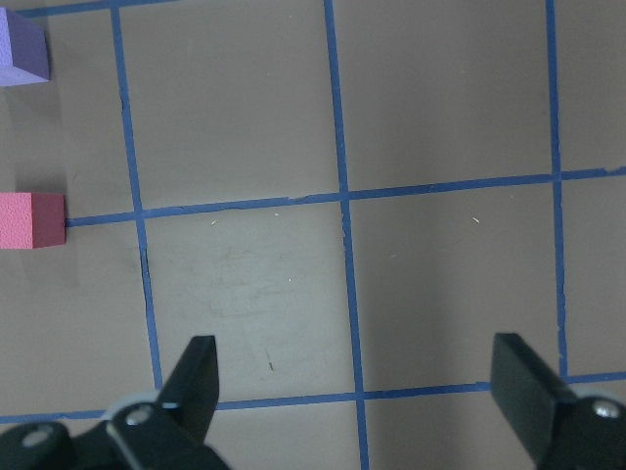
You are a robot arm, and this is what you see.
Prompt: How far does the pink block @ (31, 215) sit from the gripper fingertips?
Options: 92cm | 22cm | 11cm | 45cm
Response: 45cm

